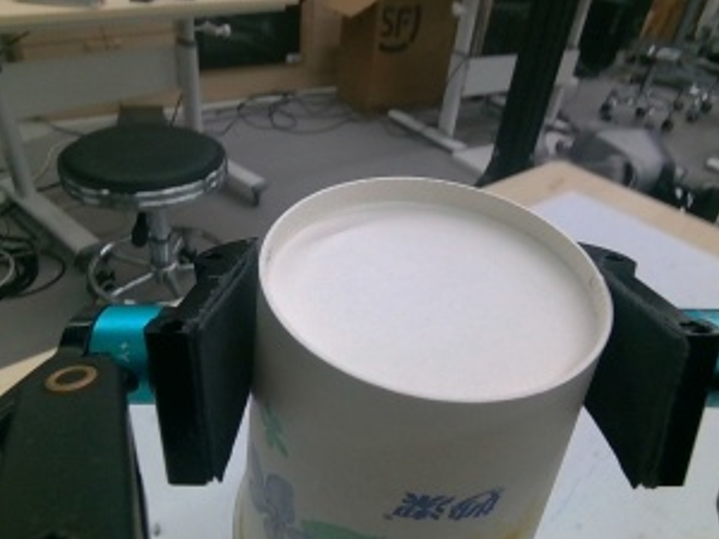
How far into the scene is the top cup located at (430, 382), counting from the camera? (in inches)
~2.6 inches
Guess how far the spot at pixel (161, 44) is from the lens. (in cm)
~164.8 centimetres
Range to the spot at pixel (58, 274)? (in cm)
~136.9 centimetres
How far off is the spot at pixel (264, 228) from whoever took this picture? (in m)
~1.637 metres
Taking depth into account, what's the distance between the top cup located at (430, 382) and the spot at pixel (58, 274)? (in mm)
~1531 millimetres
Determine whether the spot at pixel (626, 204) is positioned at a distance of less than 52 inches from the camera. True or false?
True
